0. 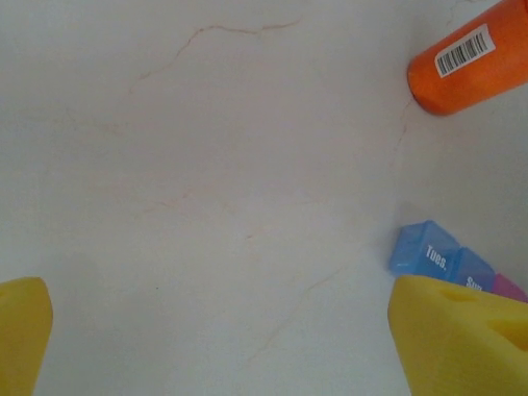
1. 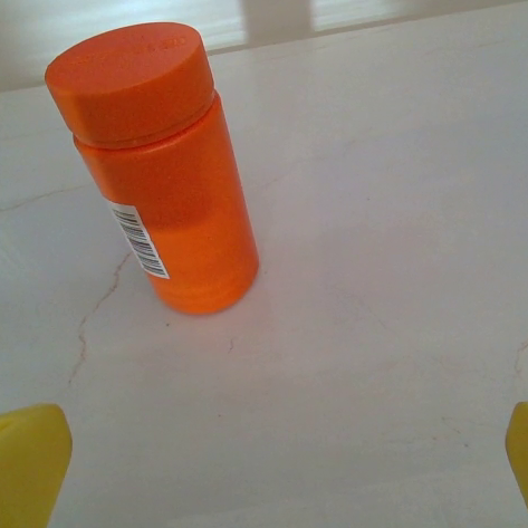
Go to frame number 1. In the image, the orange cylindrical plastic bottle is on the left.
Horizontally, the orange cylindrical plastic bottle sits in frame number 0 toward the right.
